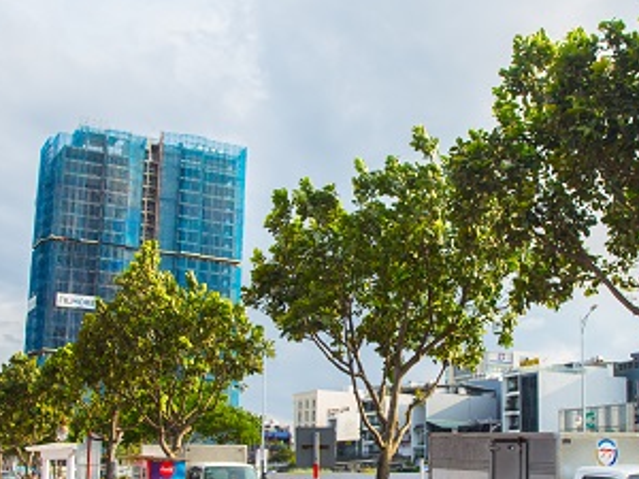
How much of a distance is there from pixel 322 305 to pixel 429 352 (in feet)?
7.30

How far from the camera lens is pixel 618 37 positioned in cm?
1127

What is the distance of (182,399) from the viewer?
3004 centimetres

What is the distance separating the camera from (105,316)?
31.0 meters

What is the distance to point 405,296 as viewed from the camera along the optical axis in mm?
16424

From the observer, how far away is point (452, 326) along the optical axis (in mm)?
17029

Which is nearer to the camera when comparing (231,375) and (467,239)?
(467,239)

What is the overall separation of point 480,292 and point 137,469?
11.7m

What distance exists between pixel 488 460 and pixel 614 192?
5513mm

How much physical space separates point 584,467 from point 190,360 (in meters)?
17.6

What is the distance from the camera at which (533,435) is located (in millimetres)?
14514

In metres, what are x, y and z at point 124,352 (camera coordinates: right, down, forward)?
(-6.08, 3.56, 30.19)

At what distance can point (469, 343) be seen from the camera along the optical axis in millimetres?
17557

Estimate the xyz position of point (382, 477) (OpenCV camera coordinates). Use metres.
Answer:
(1.10, 4.16, 16.38)

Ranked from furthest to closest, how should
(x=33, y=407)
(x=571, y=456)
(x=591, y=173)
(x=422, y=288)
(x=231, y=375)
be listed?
(x=33, y=407) → (x=231, y=375) → (x=422, y=288) → (x=571, y=456) → (x=591, y=173)

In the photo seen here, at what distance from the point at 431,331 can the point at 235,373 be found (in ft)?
48.4

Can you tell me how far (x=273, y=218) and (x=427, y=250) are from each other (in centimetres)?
327

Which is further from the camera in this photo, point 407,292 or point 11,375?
point 11,375

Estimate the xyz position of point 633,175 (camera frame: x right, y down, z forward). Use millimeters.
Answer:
(3719, -756, 11171)

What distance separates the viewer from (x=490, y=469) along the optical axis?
49.2ft

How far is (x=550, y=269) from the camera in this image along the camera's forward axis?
13.4 metres

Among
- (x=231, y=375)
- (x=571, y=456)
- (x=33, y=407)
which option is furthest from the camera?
(x=33, y=407)

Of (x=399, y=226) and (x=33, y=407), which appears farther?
(x=33, y=407)
